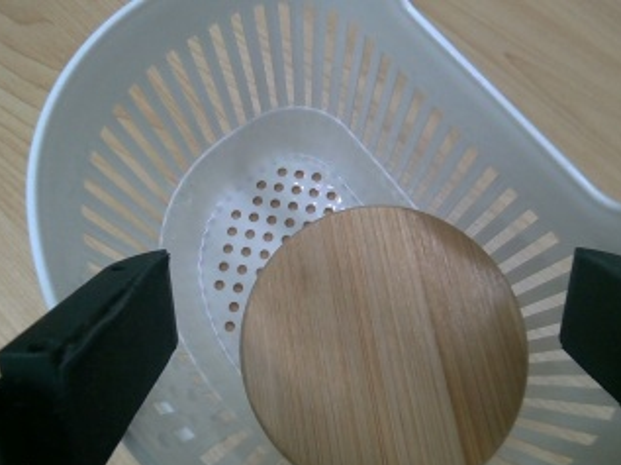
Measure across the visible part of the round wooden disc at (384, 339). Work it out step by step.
Actual span ≈ 6.5 cm
Edge pixels: (243, 339), (524, 339)
Span in the image = 524 − 243 = 281 px
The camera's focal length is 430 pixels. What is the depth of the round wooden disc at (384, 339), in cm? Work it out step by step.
Distance from the camera = focal length × actual span ÷ span in the image = 430 × 6.5 ÷ 281 = 9.9 cm
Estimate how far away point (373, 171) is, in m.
0.19
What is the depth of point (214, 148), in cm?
18.2
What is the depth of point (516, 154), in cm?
10.9
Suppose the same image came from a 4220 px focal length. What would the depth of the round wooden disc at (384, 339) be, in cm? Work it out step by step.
Distance from the camera = focal length × actual span ÷ span in the image = 4220 × 6.5 ÷ 281 = 97.6 cm
